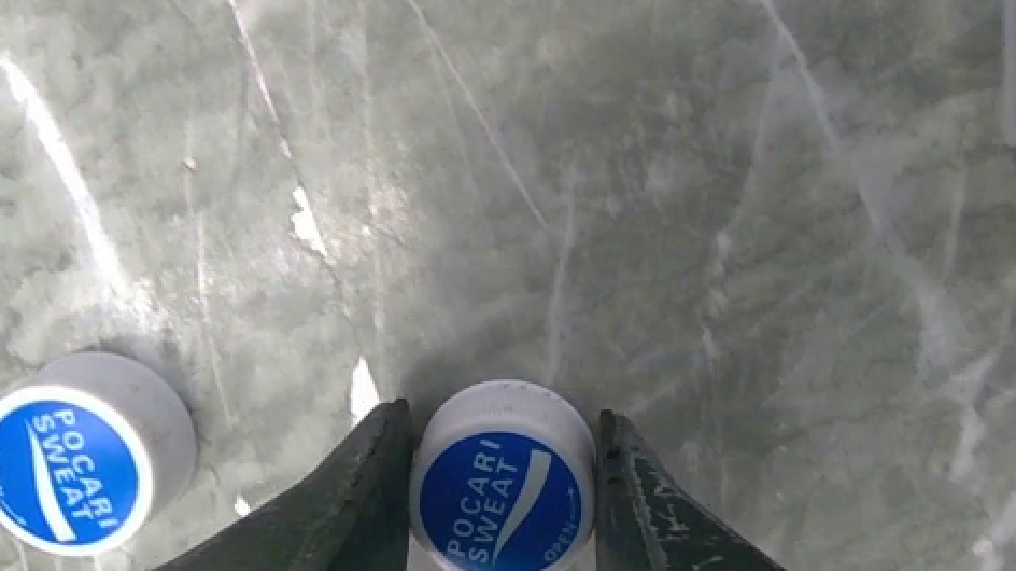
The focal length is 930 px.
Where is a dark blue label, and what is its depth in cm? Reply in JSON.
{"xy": [61, 472], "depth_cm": 14.4}
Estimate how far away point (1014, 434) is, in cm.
15.2
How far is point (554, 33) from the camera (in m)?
0.14
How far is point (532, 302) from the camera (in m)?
0.15
